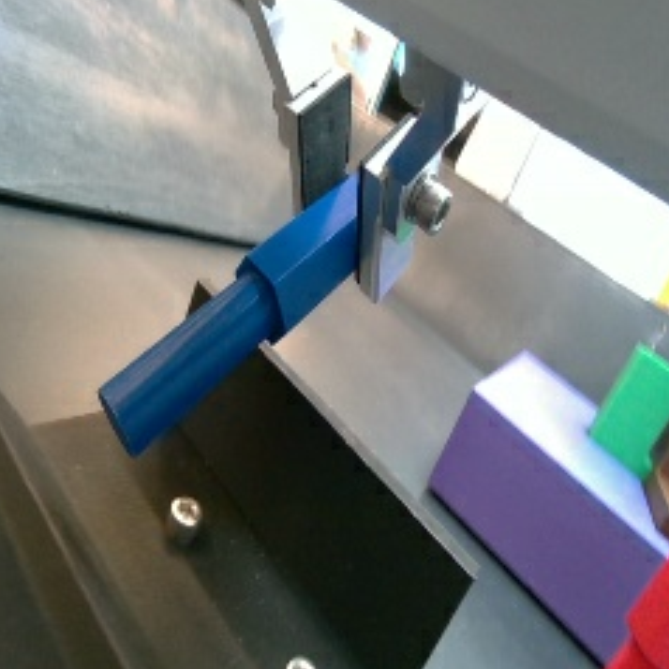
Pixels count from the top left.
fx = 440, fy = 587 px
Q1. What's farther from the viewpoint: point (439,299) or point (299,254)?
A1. Point (439,299)

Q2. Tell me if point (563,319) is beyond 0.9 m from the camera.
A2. No

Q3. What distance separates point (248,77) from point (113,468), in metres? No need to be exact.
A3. 0.39 m

